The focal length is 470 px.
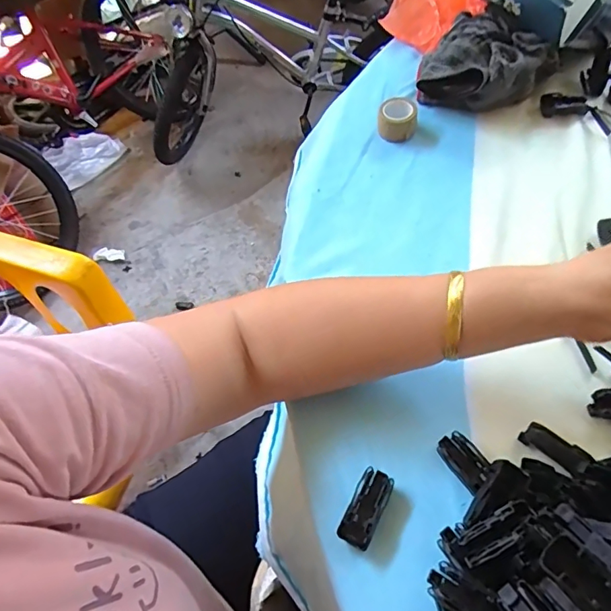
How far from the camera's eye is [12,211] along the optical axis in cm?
140.6

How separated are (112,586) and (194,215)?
1475 millimetres

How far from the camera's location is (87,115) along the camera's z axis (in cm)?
158.0

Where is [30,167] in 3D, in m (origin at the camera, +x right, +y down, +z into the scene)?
(-0.849, -0.426, 1.435)

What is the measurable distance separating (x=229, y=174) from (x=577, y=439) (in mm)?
1547

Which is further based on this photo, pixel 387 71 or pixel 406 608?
pixel 387 71

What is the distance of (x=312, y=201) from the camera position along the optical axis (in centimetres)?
44.1

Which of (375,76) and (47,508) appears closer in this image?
(47,508)

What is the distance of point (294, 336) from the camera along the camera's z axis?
12.09 inches

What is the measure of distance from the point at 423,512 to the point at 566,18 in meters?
0.434

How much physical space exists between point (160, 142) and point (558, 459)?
1583mm

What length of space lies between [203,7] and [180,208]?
615 millimetres

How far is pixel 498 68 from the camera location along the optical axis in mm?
444

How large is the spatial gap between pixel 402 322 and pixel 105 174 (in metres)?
1.699

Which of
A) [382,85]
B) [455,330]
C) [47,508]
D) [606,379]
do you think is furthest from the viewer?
[382,85]

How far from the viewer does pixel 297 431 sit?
34.1 cm

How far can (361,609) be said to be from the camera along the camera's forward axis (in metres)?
0.288

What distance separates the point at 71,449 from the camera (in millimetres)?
216

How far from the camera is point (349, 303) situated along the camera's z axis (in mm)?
306

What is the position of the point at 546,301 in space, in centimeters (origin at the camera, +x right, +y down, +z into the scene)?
(12.9, -0.3, 25.6)

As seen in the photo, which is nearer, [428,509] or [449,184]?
[428,509]

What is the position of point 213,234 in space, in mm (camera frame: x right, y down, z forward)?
(-302, -235, 1547)

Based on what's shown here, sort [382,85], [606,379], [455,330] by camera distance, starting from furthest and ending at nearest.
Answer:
[382,85] > [606,379] > [455,330]
